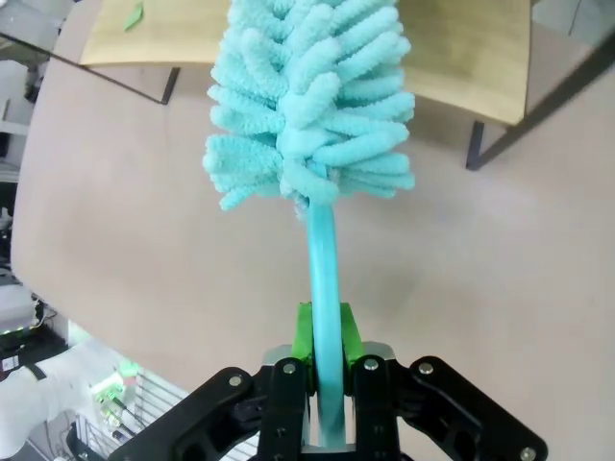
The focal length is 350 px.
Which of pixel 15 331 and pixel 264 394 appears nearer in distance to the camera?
pixel 264 394

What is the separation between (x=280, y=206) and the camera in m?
0.375

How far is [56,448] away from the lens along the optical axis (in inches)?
74.00

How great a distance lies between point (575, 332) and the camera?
0.304 m

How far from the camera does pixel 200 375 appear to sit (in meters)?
0.417

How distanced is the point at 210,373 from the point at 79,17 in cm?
69.6

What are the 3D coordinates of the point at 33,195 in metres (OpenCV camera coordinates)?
(-0.525, -0.081, 0.510)

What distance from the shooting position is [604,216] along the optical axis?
28.9 cm

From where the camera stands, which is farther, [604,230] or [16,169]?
[16,169]

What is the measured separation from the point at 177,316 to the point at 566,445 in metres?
0.552

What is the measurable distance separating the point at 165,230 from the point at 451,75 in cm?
37.1

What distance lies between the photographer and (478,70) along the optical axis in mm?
180

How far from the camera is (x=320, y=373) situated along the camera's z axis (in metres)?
0.109

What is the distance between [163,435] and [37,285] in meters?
0.650

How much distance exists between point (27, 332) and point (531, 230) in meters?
2.344

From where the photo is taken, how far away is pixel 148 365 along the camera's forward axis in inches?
17.45

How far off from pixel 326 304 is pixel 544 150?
34.0 cm

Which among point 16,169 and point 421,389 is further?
point 16,169

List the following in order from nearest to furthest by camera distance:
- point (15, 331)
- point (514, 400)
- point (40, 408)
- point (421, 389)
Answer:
point (421, 389) < point (514, 400) < point (40, 408) < point (15, 331)

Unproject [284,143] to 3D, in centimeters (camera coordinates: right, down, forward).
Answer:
(-0.8, -3.1, 11.2)

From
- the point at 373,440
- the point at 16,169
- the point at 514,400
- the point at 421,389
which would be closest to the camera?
the point at 373,440

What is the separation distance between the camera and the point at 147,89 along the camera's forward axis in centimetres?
42.3

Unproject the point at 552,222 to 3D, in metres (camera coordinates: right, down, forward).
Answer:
(0.264, -0.017, 0.309)
